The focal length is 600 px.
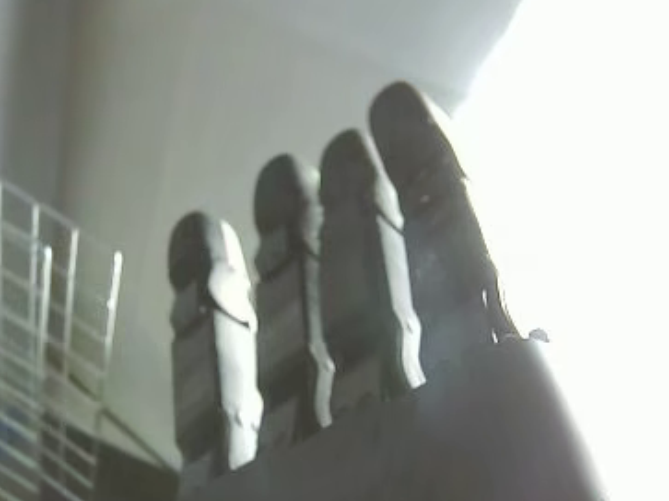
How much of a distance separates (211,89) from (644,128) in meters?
0.27

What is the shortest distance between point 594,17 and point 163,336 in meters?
0.38

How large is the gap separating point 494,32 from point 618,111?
0.279 feet

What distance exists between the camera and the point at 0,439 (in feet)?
1.59

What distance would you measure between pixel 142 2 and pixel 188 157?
0.10m

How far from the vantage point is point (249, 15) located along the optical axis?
391mm

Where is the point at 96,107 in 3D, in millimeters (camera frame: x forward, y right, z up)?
(423, -167, 100)

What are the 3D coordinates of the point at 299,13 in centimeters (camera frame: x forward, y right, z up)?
(38.7, -2.3, 14.3)

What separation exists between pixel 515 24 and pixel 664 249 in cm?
16.8

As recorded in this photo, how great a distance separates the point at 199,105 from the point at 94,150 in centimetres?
8.9

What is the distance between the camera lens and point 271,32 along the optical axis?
1.289ft

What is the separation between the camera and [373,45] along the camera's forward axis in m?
0.39

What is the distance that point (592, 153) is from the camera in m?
0.39

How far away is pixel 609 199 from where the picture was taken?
0.39m

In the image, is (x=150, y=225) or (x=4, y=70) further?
(x=150, y=225)

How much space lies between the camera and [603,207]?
1.297 feet

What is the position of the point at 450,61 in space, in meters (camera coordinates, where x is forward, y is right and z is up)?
(0.382, 0.068, 0.111)

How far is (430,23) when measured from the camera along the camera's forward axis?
377mm

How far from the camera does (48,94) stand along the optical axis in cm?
39.9
